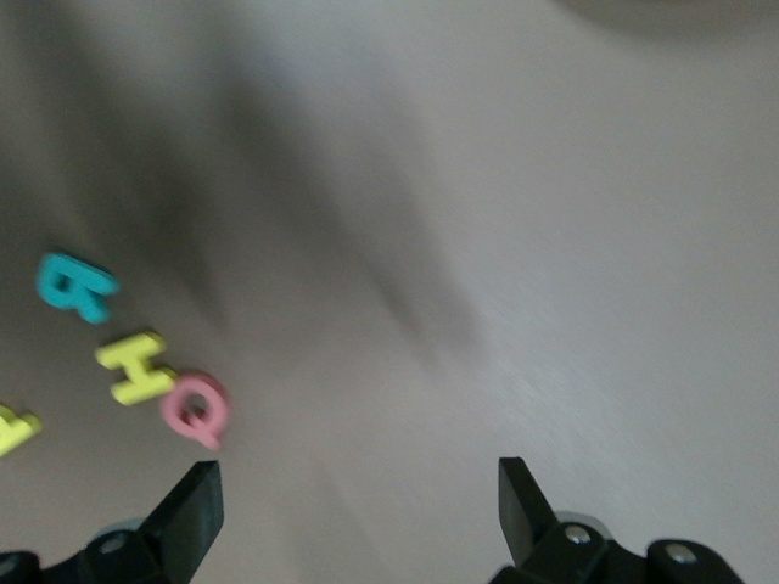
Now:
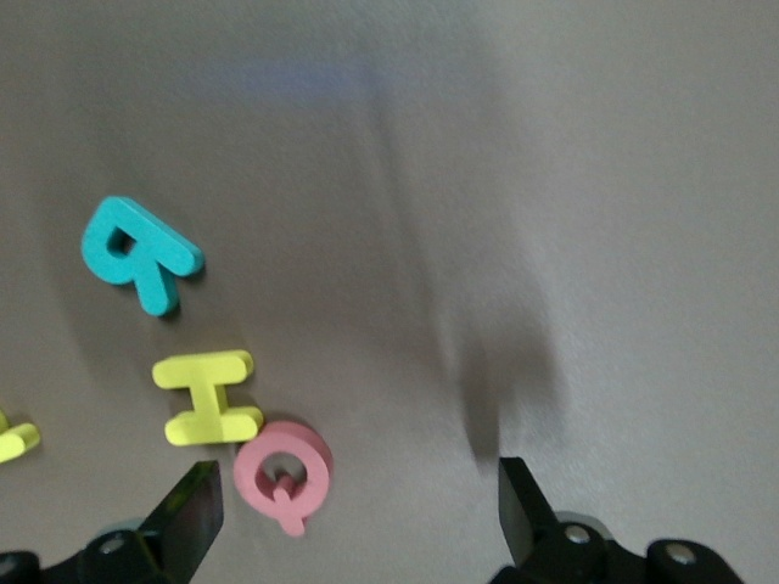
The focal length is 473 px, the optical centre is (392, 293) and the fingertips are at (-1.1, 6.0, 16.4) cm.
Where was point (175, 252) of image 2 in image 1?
[100, 282]
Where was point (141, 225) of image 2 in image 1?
[73, 269]
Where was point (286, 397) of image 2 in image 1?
[187, 357]
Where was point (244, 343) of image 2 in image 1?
[151, 327]
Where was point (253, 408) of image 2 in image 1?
[167, 368]
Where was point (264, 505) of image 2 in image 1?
[187, 431]
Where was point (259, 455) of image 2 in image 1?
[177, 398]
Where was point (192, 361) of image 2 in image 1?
[121, 346]
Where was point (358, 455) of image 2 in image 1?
[243, 386]
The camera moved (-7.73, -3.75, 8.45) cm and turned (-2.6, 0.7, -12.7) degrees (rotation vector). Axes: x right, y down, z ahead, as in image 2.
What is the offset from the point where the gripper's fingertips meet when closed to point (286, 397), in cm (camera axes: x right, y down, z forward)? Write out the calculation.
Same point in image 1: (187, 357)
Lens distortion: small
Corrected for the turn = (187, 357) rotated by (2.6, -0.7, 12.7) degrees = (174, 288)
Parallax in x = 174 - 286 = -112 px
Pixels from centre = 174 - 392 = -218 px
Depth = (focal length * move right - pixels from centre * move ahead) / parallax = (473 * (-7.73) - (-218) * 8.45) / (-112) = (-3656.29 - (-1842.1)) / (-112) = -1814.19 / (-112) = 16.2 cm
Right of the camera = (x - centre x) * depth / focal length = (286 - 392) * 16.2 / 473 = -3.6 cm
Down from the camera = (y - centre y) * depth / focal length = (397 - 293) * 16.2 / 473 = 3.6 cm
Offset = (right, down, depth) - fingertips = (-3.6, 3.6, 16.2) - (-1.1, 6.0, 16.4) = (-2.5, -2.4, -0.2) cm
Between the fingers? no
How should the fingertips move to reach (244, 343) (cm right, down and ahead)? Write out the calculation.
Same point in image 1: (151, 327)
Lens distortion: small
Corrected for the turn = (151, 327) rotated by (2.6, -0.7, 12.7) degrees = (144, 251)
Parallax in x = 144 - 244 = -100 px
Pixels from centre = 144 - 392 = -248 px
Depth = (focal length * move right - pixels from centre * move ahead) / parallax = (473 * (-7.73) - (-248) * 8.45) / (-100) = (-3656.29 - (-2095.6)) / (-100) = -1560.69 / (-100) = 15.6 cm
Right of the camera = (x - centre x) * depth / focal length = (244 - 392) * 15.6 / 473 = -4.9 cm
Down from the camera = (y - centre y) * depth / focal length = (343 - 293) * 15.6 / 473 = 1.6 cm
Offset = (right, down, depth) - fingertips = (-4.9, 1.6, 15.6) - (-1.1, 6.0, 16.4) = (-3.8, -4.4, -0.8) cm
Between the fingers? no
